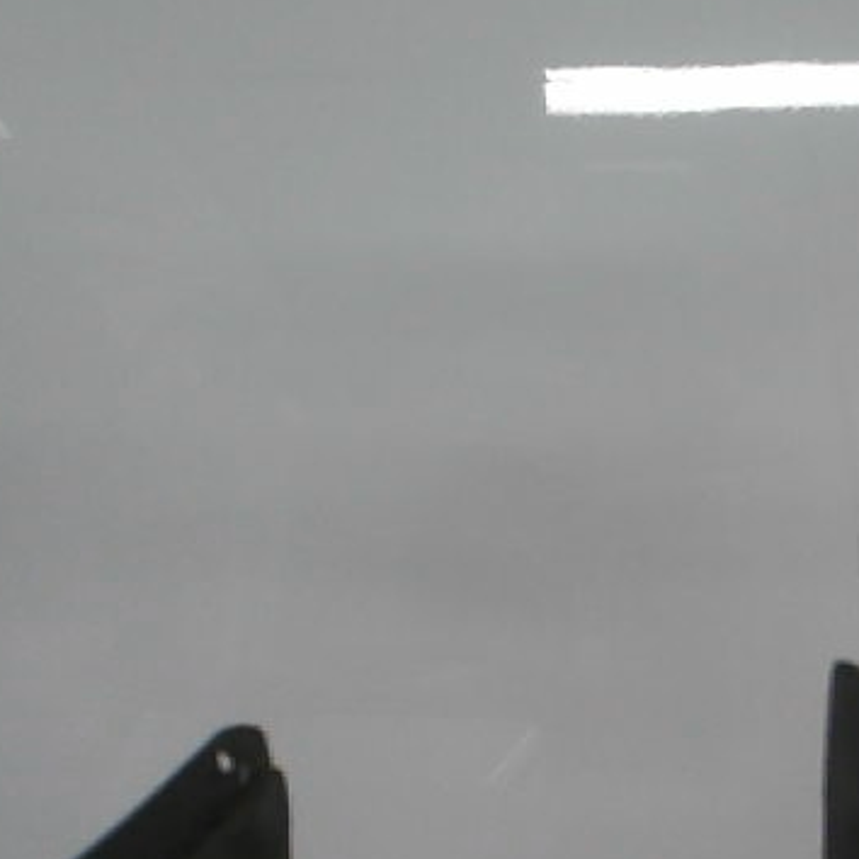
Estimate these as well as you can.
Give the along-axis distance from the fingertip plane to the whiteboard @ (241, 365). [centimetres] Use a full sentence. Ignoring sideways offset, the whiteboard @ (241, 365) is ahead of the fingertips along the gripper's axis by 27.2 cm.
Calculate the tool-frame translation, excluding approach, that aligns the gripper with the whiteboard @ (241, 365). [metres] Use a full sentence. The in-plane displacement from the gripper axis to the whiteboard @ (241, 365) amounts to 0.100 m left and 0.030 m down.
